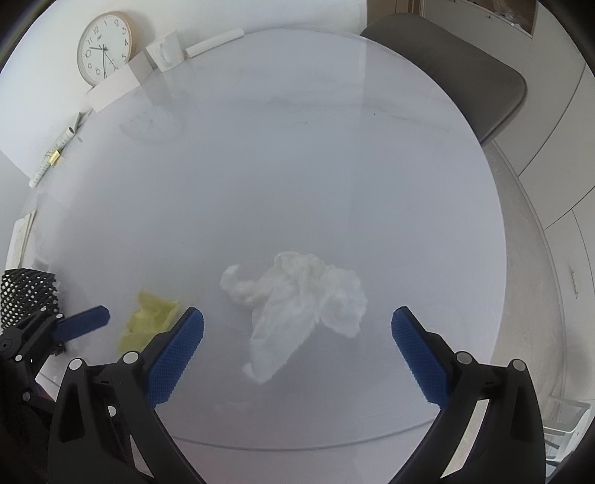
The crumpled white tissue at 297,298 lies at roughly 14.9 centimeters from the camera.
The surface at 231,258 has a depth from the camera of 16.5 centimeters.
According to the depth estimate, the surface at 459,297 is 13.4 centimeters from the camera.
